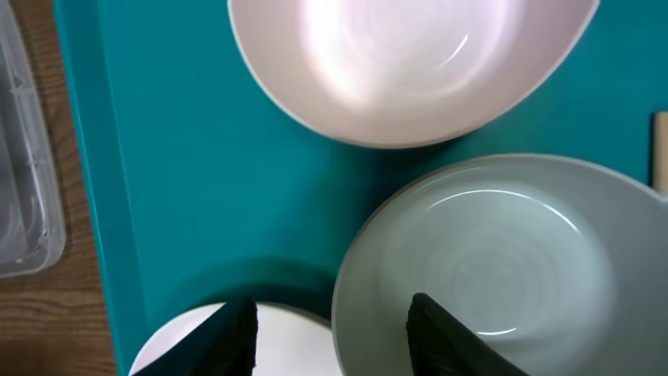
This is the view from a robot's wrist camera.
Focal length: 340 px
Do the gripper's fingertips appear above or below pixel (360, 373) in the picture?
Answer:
In the picture, the gripper's fingertips are above pixel (360, 373).
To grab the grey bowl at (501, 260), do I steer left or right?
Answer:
right
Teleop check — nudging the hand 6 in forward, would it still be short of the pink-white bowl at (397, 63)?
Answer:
No
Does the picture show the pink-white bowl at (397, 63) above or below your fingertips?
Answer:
The pink-white bowl at (397, 63) appears above the fingertips in the picture.
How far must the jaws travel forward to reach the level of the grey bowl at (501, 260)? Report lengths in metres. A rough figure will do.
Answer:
I'd say 0.05 m.
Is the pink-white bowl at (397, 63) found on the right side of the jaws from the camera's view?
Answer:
Yes
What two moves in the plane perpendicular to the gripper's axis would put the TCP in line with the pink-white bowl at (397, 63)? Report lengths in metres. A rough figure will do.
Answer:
You'd move 0.03 m right and 0.06 m up.
